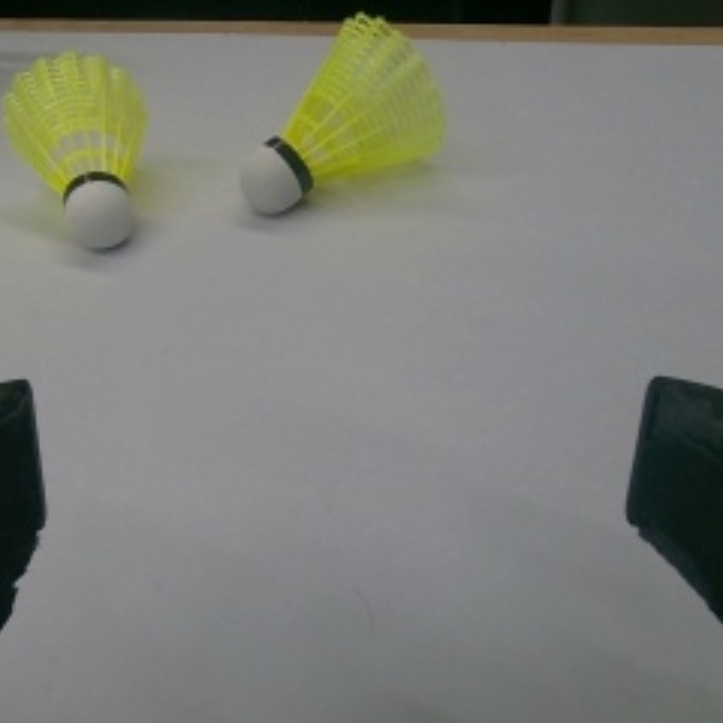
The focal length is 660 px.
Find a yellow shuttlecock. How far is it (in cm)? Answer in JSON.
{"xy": [73, 97], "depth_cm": 27.1}
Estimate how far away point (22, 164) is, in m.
0.348
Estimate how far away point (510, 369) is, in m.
0.189
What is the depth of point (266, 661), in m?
0.135
